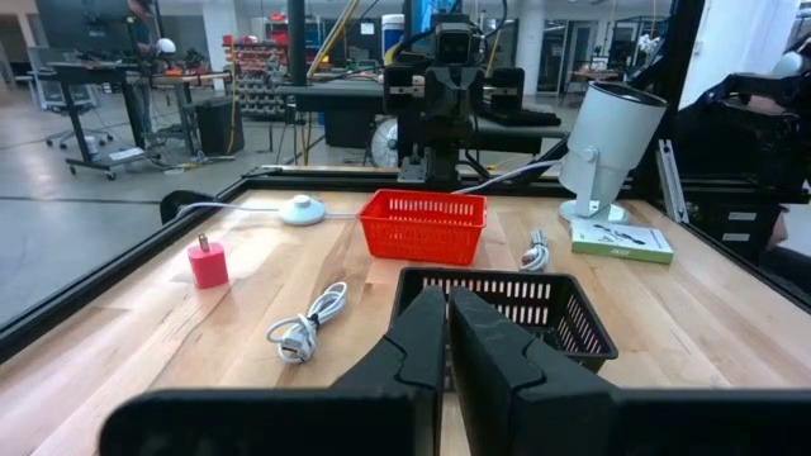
<question>What's the straight-line gap from fingertip to the red basket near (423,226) (cm)? Roughly is fine. Reply in plain English.</question>
<answer>The gap is 38 centimetres.</answer>
